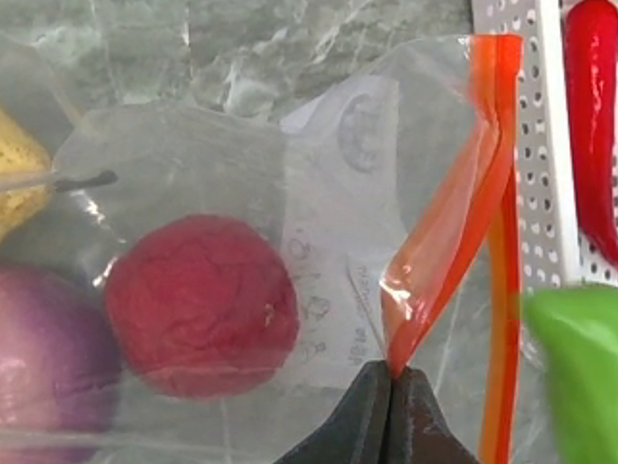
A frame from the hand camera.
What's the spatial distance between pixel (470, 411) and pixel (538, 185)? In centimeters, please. 13.9
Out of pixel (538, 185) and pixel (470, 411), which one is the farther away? pixel (470, 411)
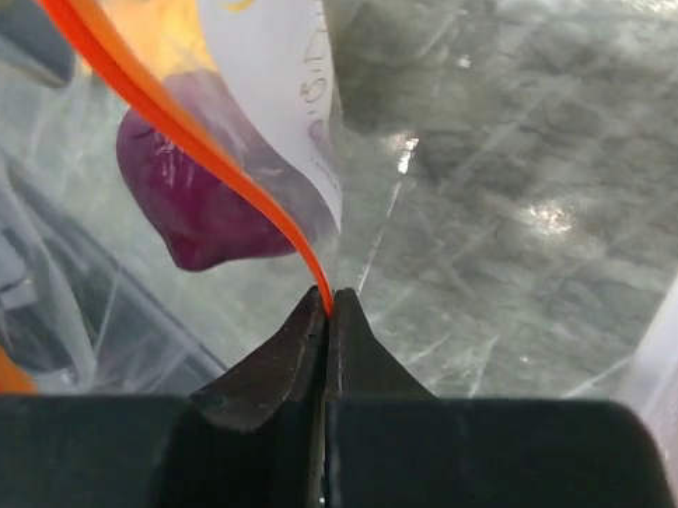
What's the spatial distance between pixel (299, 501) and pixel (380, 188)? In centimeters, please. 22.7
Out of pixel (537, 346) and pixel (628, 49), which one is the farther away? pixel (537, 346)
